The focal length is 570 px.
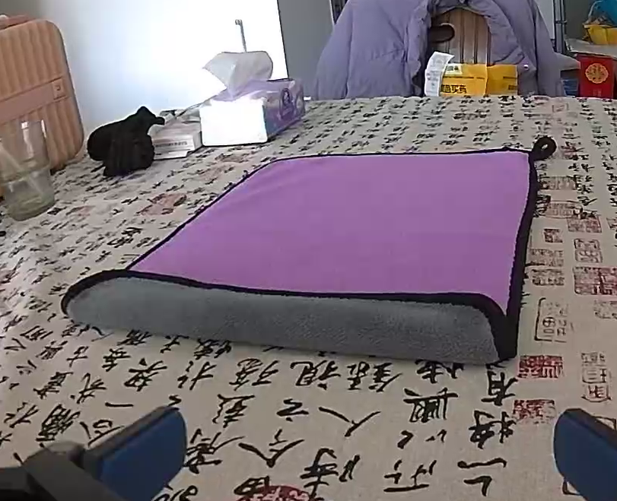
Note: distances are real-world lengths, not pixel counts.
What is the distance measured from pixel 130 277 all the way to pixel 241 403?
154mm

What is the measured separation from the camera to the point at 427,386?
0.862 feet

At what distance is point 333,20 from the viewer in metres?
3.633

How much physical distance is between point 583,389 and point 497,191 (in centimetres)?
24.5

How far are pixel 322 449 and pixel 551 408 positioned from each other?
0.105 metres

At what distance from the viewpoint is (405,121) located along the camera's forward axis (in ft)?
2.382

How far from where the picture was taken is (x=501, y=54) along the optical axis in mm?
1076

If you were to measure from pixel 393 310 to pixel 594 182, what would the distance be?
0.279 meters

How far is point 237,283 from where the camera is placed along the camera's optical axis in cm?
38.1

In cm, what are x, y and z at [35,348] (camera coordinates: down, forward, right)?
(6.4, 35.3, -18.9)

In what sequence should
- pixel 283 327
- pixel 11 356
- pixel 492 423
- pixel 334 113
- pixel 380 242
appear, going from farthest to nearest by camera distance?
pixel 334 113 > pixel 380 242 > pixel 11 356 > pixel 283 327 > pixel 492 423

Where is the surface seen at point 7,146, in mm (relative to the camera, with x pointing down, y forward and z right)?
(-125, 594, -357)

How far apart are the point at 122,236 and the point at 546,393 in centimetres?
40.2

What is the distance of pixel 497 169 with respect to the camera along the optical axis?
1.612ft

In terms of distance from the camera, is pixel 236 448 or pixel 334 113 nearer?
pixel 236 448

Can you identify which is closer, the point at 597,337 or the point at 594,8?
the point at 597,337

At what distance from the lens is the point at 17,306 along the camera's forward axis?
0.407m

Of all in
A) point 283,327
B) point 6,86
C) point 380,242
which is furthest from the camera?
point 6,86

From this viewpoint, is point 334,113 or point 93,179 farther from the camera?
point 334,113

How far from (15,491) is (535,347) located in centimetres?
25.8

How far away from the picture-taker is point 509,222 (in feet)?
1.307

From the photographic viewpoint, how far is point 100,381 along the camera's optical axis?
309 mm

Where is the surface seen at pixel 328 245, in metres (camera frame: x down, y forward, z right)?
(-0.003, 0.411, 0.014)
